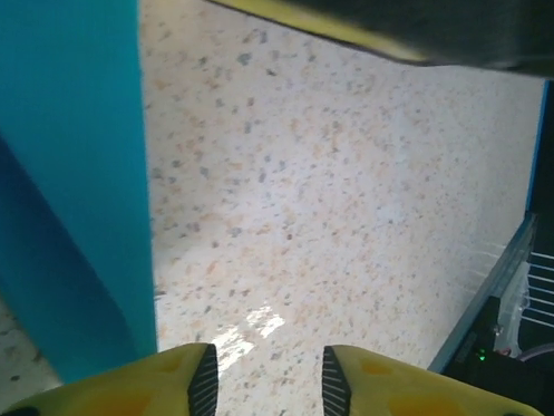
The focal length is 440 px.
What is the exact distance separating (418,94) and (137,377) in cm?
19.0

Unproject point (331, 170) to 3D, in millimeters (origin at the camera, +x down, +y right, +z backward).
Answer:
(-14, 20, -163)

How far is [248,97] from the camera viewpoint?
0.120 m

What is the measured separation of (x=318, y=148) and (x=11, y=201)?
0.100 meters

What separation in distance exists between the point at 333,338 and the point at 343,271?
0.101ft

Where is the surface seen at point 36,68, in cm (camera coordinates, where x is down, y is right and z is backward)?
(-2.5, -4.3, -7.6)

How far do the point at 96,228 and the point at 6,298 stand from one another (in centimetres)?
2.1

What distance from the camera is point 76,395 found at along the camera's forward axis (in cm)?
6.5

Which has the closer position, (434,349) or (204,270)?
(204,270)

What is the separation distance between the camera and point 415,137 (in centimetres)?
22.1

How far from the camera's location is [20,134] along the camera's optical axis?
76 mm

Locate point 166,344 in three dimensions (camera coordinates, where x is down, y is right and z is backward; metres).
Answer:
(0.036, -0.029, -0.114)

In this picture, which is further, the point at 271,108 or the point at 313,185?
the point at 313,185

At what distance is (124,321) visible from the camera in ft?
0.335

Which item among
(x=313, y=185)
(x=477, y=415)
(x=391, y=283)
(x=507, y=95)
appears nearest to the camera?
(x=477, y=415)

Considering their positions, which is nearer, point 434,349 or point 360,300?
point 360,300

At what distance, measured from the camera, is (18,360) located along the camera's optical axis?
8.4 centimetres

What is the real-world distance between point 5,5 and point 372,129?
0.141 meters

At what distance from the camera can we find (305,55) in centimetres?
13.7

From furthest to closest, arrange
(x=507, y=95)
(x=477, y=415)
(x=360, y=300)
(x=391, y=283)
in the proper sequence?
(x=507, y=95) → (x=391, y=283) → (x=360, y=300) → (x=477, y=415)

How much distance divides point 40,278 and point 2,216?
1.5 centimetres

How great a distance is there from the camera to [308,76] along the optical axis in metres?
0.141

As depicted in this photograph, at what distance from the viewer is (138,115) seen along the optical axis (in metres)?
0.094
